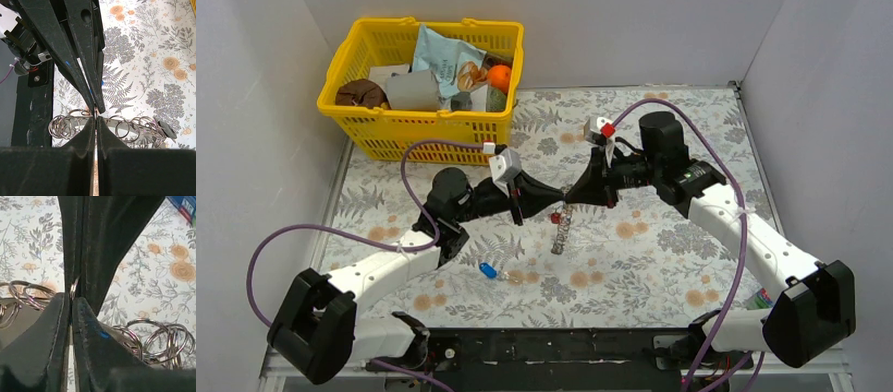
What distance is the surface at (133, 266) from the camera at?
~522mm
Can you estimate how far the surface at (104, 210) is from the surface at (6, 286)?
~348mm
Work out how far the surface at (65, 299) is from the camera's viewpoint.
~135mm
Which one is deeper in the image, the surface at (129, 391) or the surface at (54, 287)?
the surface at (54, 287)
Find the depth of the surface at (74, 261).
~148mm
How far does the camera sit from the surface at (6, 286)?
~465mm
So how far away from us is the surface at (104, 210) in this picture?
~139mm
